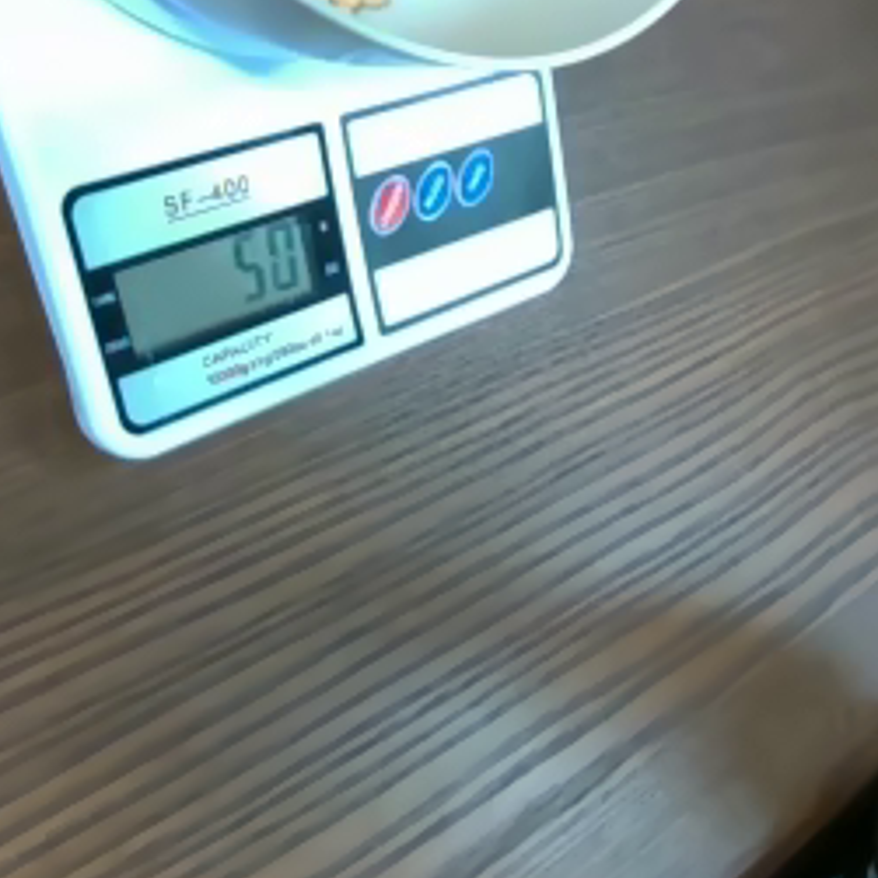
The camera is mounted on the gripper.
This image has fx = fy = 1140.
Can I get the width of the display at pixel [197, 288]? 2.0 cm.
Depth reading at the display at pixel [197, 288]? 25.6 cm.
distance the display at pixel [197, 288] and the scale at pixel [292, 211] 3.0 cm.
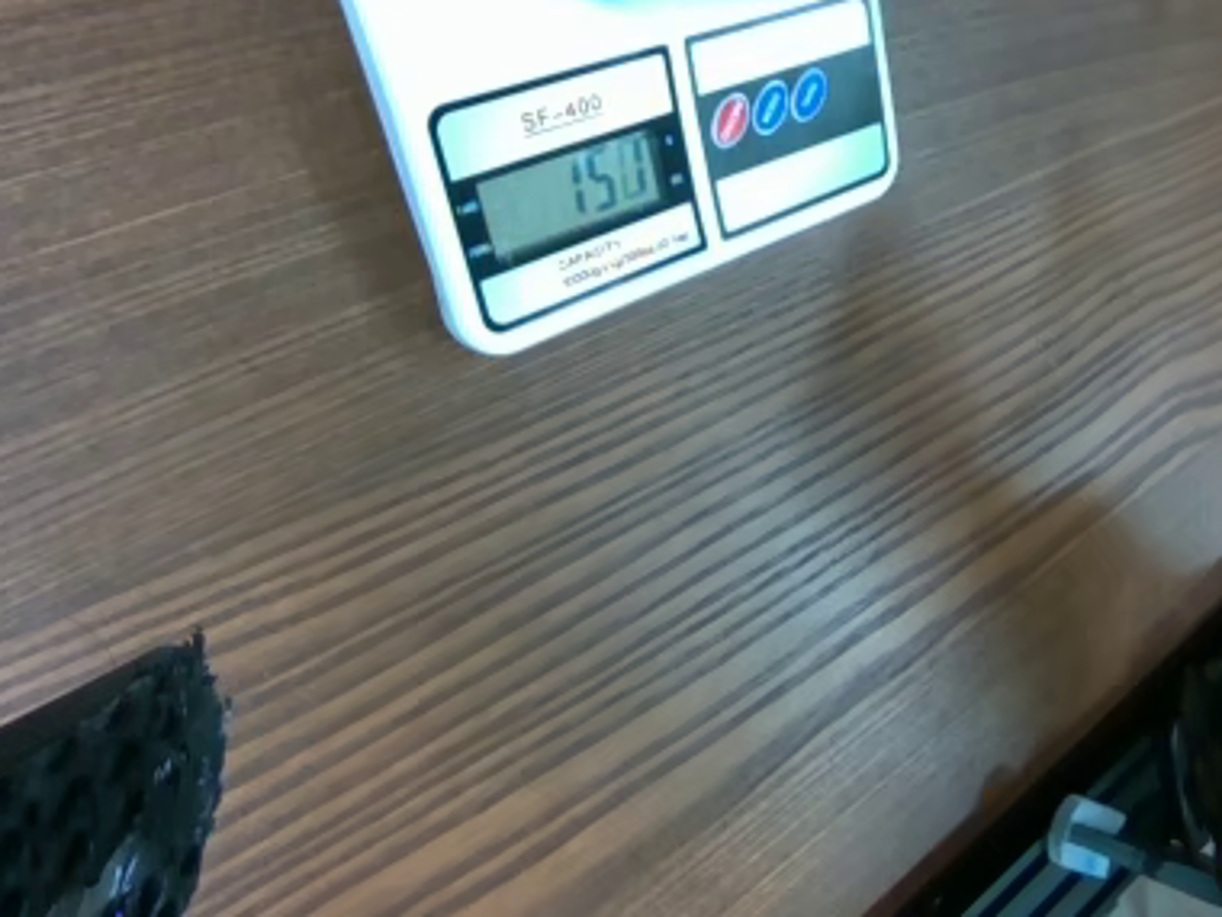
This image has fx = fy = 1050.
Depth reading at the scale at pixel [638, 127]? 26.6 cm.
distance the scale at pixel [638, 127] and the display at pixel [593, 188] 2.0 cm.
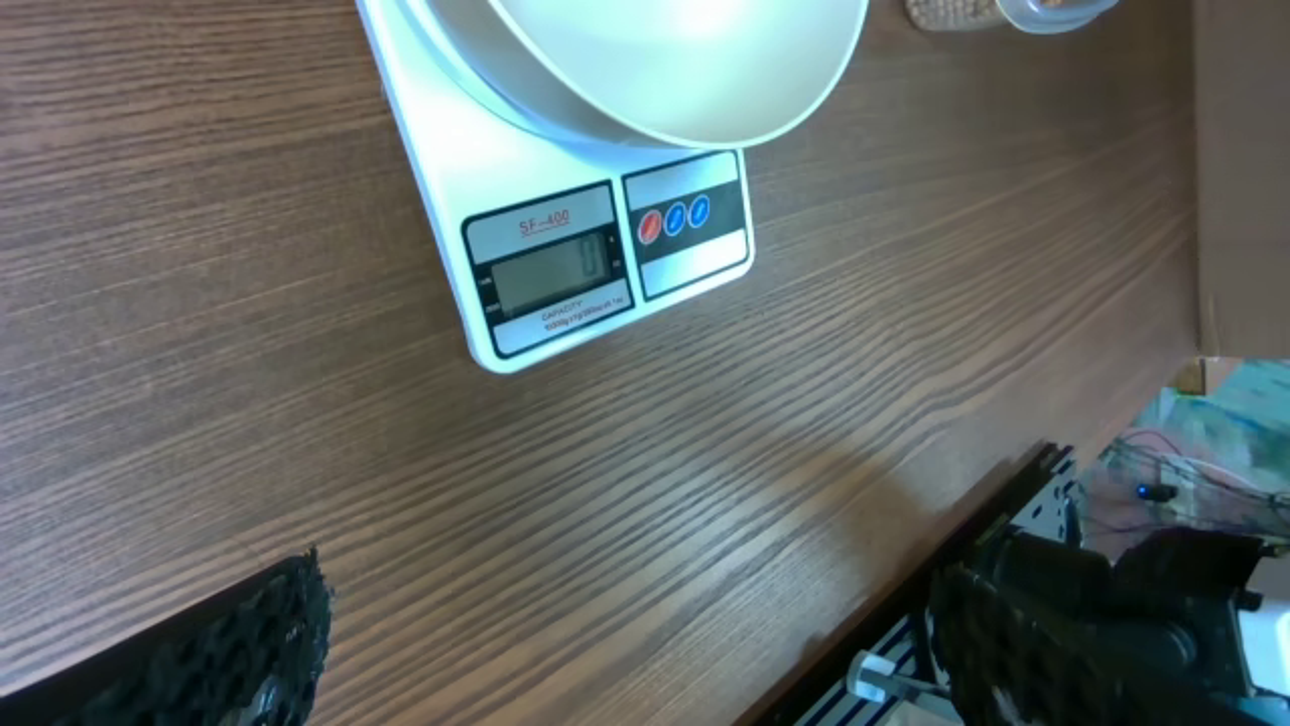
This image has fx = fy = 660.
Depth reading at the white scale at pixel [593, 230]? 26.7 cm.
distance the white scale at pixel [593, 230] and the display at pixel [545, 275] 2.8 cm.
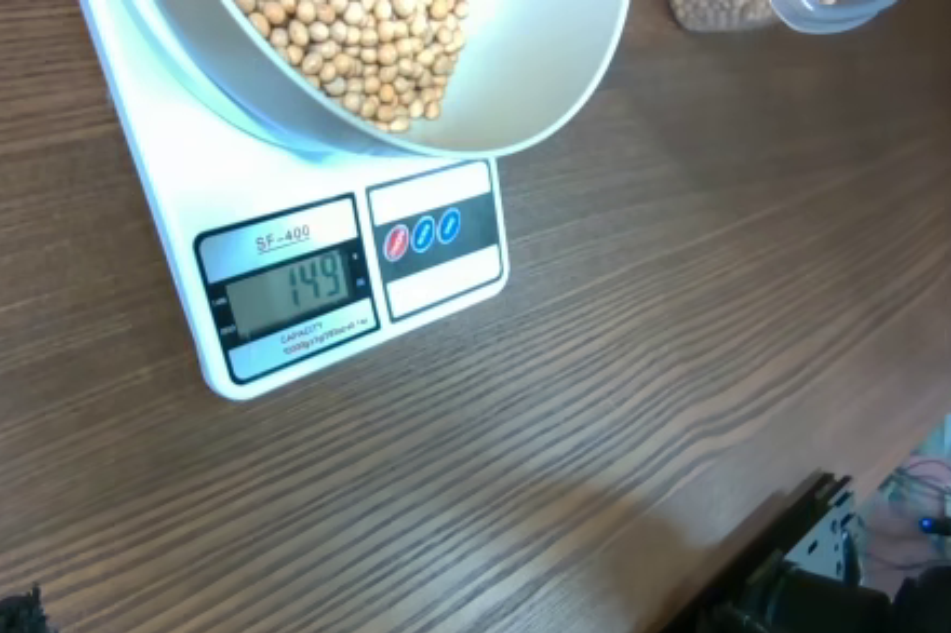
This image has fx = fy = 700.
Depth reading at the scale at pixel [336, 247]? 26.7 cm.
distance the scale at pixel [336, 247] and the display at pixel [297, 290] 2.3 cm.
